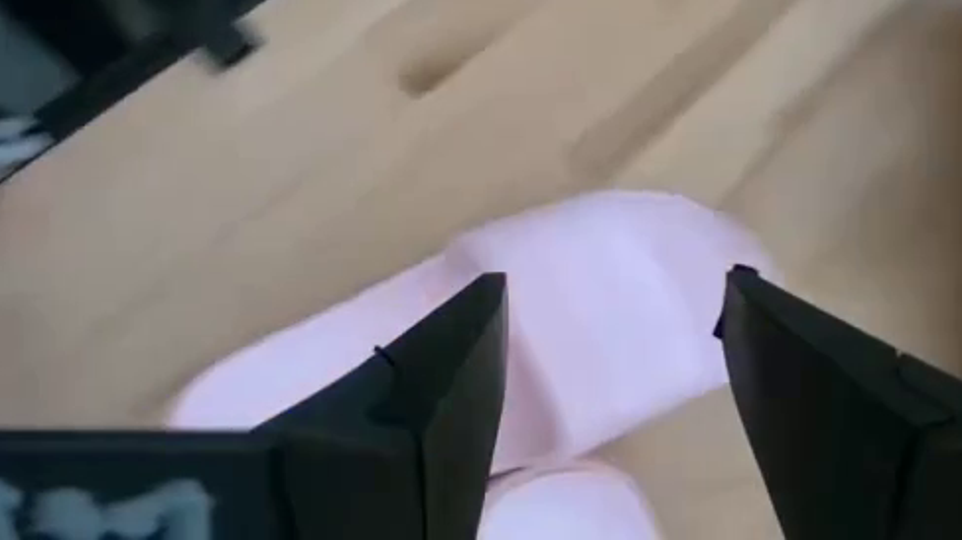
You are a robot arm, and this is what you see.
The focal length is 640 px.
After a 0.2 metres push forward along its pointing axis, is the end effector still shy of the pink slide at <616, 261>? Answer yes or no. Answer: No.
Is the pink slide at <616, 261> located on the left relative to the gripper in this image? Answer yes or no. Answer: No.
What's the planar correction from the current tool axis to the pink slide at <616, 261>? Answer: Right by 0.014 metres, down by 0.057 metres.
